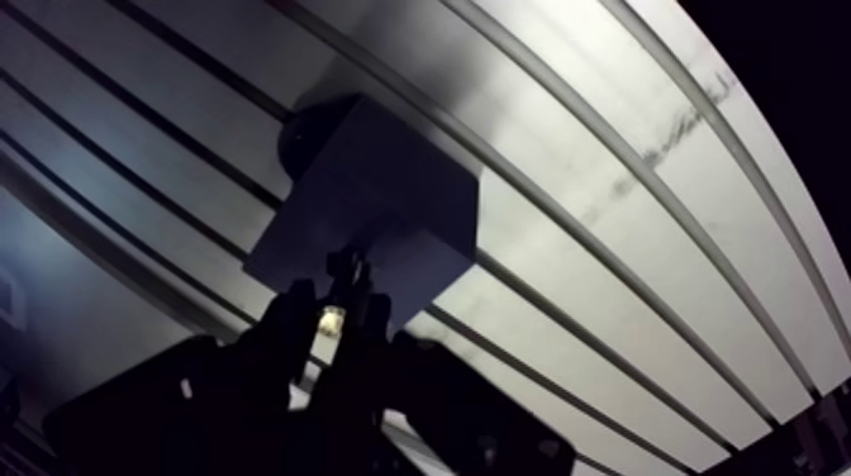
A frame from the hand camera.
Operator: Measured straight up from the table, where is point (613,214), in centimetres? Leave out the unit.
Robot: 0.0
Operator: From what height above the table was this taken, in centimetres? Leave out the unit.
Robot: 22.7
